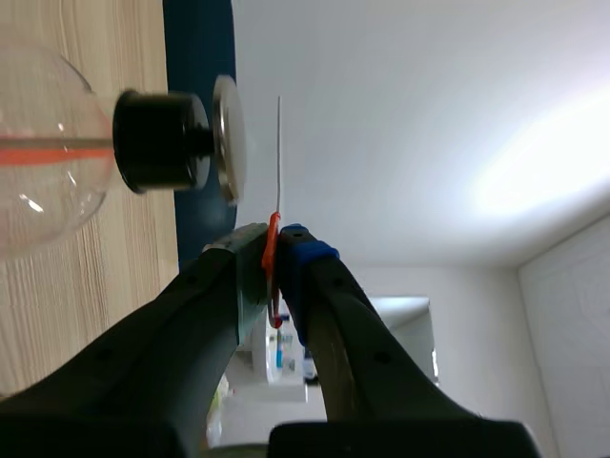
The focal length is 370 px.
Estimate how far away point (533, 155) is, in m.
1.45
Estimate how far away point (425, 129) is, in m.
1.32
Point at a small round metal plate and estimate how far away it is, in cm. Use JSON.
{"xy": [227, 114], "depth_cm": 12.5}
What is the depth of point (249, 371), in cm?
229.7
